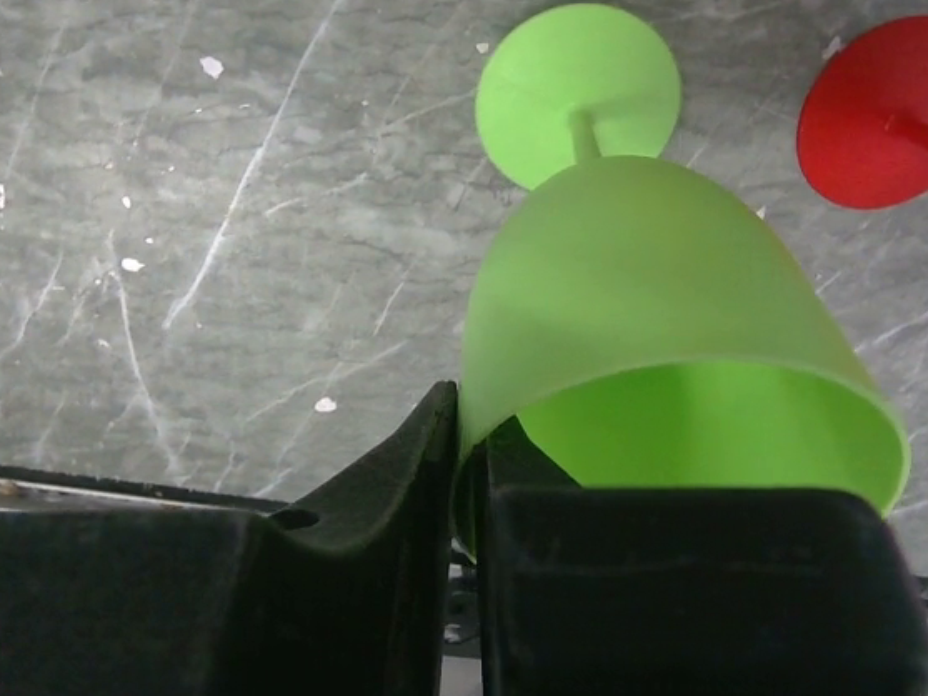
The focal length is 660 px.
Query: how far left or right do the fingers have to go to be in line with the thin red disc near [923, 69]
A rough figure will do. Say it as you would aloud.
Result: Right six inches.
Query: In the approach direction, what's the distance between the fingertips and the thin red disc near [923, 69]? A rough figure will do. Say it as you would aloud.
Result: Six inches.
